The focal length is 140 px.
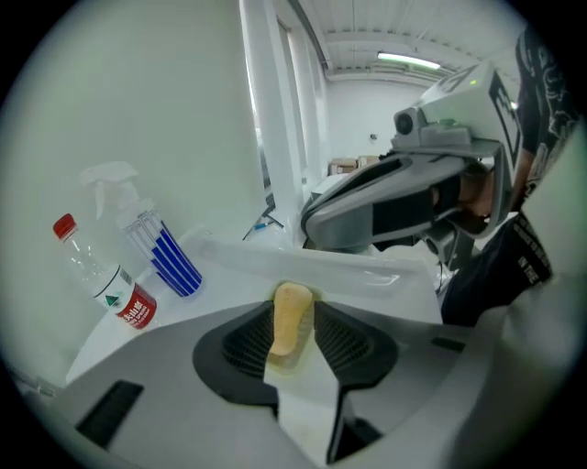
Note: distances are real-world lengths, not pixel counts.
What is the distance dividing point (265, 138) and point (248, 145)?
6.44 inches

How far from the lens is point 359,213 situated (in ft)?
0.224

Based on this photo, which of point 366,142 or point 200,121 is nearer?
point 200,121

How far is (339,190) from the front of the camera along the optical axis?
94 mm

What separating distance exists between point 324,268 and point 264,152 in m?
1.018

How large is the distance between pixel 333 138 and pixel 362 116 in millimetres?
905

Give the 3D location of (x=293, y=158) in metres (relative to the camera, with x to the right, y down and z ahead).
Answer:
(0.004, -0.577, 0.967)

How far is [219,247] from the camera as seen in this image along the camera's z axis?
0.298m

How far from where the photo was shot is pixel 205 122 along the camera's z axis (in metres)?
0.464

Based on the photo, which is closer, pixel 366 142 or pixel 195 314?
pixel 195 314

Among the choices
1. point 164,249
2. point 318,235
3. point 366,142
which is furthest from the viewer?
point 366,142

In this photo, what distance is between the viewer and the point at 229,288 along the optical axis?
0.222m

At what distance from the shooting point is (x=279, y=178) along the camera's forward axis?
3.402ft

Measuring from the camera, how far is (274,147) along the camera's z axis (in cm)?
89.3

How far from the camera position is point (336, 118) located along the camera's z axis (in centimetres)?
269.1

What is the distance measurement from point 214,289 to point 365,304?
251 millimetres

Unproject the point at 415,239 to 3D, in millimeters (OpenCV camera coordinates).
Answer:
(124, 6, 113)
